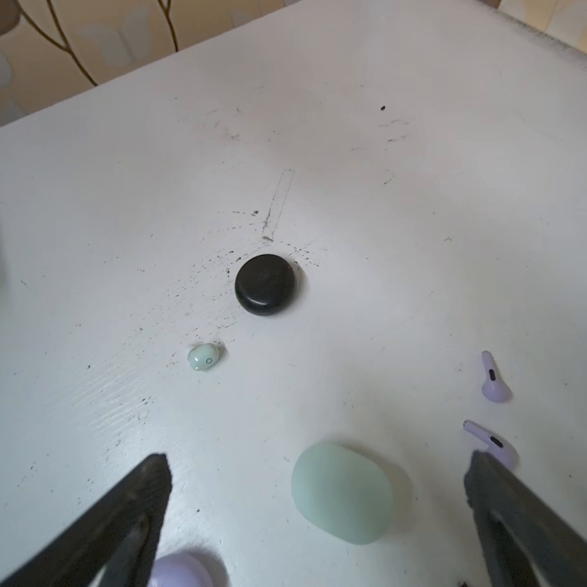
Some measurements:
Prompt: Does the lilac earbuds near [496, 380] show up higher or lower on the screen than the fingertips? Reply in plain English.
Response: In the photo, the lilac earbuds near [496, 380] appears higher than the fingertips.

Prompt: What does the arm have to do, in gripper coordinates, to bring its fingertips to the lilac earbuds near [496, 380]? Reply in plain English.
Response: Shift 0.119 m right, 0.064 m down and 0.105 m forward.

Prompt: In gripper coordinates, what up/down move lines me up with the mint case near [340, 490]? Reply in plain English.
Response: In the gripper's own frame, the vertical correction needed to align with the mint case near [340, 490] is 0.112 m down.

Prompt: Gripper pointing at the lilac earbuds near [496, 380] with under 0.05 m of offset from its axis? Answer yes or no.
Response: no

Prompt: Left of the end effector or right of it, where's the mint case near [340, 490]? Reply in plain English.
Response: That's right.

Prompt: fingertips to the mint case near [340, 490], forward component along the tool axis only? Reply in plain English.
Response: Looks like 0.067 m.

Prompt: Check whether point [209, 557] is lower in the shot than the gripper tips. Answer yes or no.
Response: Yes.

